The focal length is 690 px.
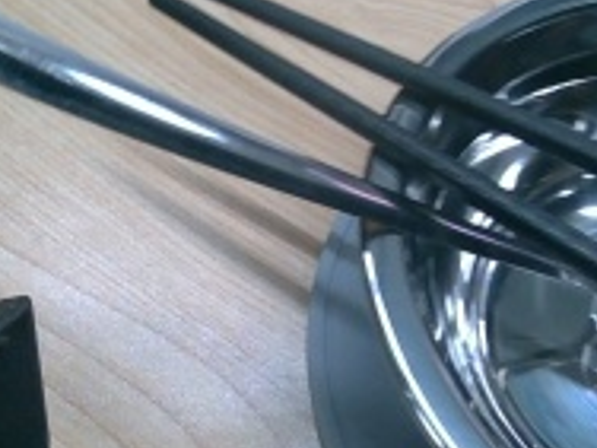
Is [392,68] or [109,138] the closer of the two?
[392,68]

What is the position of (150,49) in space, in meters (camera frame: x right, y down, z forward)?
(-0.045, -0.053, 0.215)

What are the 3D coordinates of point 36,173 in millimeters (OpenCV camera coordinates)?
(-71, -14, 189)

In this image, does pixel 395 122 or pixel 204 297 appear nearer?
pixel 395 122

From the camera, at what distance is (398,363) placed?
0.103 metres

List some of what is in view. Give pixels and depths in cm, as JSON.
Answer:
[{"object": "shiny steel bowl", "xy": [592, 379], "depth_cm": 14.7}, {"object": "metal spoon", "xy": [115, 81], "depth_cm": 9.1}]

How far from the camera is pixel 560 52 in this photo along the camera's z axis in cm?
15.1

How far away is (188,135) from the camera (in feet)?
0.313

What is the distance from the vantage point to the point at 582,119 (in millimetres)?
160

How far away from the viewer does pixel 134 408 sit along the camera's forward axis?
0.151 meters

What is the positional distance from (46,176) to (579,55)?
0.447 ft

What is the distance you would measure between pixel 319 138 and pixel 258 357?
6.7cm

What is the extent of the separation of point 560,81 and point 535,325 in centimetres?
5.5

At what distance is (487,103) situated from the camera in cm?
12.9

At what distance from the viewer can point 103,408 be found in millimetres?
151

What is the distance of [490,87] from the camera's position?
0.145 metres

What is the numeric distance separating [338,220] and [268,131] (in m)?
0.037

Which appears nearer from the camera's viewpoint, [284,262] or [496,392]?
[496,392]
